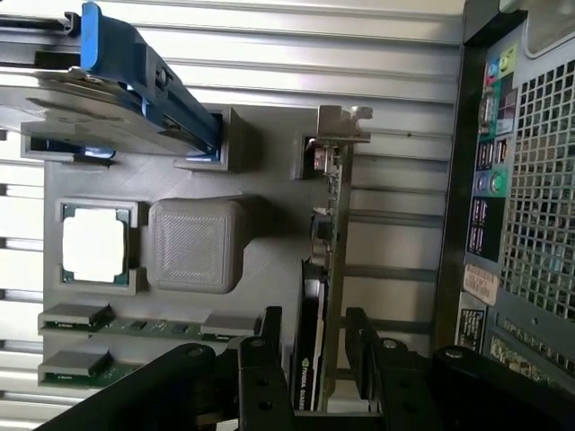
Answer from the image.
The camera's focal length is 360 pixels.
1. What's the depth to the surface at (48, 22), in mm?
95
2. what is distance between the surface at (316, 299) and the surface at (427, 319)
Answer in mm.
123
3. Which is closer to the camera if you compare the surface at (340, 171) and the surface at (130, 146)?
surface at (340, 171)
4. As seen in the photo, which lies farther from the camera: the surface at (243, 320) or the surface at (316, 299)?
surface at (243, 320)
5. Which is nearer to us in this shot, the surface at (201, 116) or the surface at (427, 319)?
surface at (201, 116)
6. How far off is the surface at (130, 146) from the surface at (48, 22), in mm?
125
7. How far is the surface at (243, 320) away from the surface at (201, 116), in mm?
143
